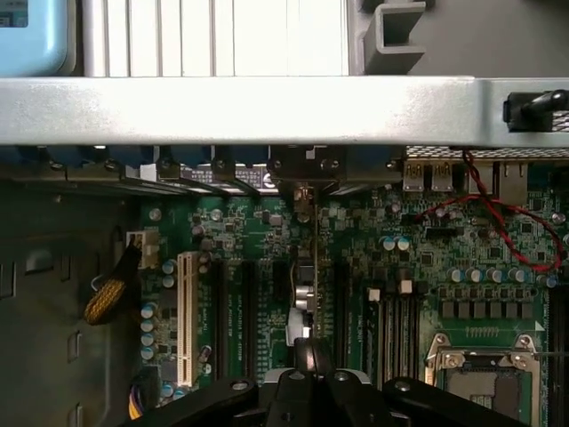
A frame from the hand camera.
From the camera's point of view, is point (209,51) more than 50 cm away? -> Nope
What depth would a depth sensor at the camera report for point (50,253) (cm)? -> 16.1 cm
Any idea how far point (291,261) is from point (521,61) (cm)? -> 21.3 cm
What's the 3D distance point (437,197) to point (50,253) (cm)? -> 22.5 cm
Depth of point (521,61) from the viewer (cm)? -> 24.3 cm
Say the depth of point (437,197). [cm] -> 23.2 cm
Camera-to-point (180,121) range (cm)? -> 8.5 cm
What distance separates point (180,121) from point (209,51) (cm)? -> 19.8 cm
